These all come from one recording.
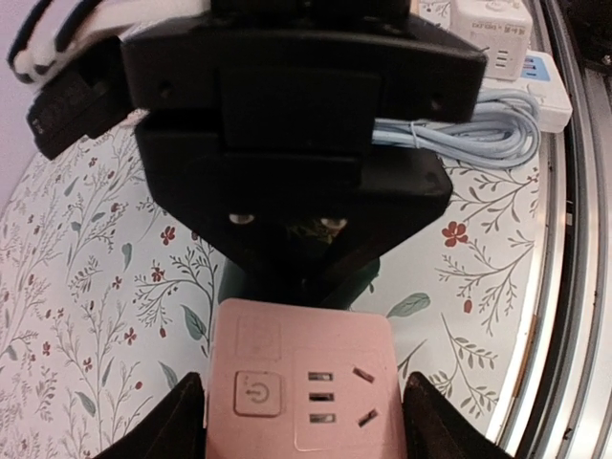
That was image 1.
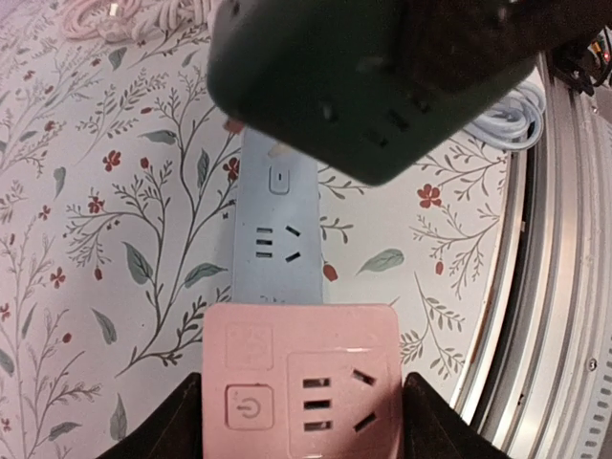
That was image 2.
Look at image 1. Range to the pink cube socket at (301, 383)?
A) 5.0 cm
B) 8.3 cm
B
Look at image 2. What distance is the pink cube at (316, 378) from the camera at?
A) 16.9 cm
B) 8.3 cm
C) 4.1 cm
B
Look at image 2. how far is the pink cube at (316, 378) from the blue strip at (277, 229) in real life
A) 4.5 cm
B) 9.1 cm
B
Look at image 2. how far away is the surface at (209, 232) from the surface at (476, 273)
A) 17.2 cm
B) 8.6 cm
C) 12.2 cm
A
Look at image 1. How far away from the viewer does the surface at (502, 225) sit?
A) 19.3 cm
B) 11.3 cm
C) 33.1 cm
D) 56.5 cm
A
